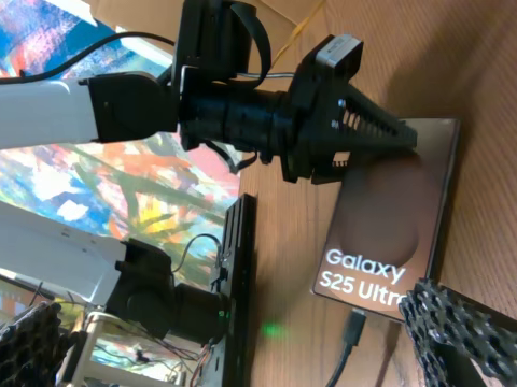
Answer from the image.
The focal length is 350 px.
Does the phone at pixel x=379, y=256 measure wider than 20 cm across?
No
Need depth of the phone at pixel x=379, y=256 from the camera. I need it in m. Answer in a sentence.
In this image, the depth of the phone at pixel x=379, y=256 is roughly 0.261 m.
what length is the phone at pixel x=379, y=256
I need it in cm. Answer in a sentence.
The longest side of the phone at pixel x=379, y=256 is approximately 15.8 cm.
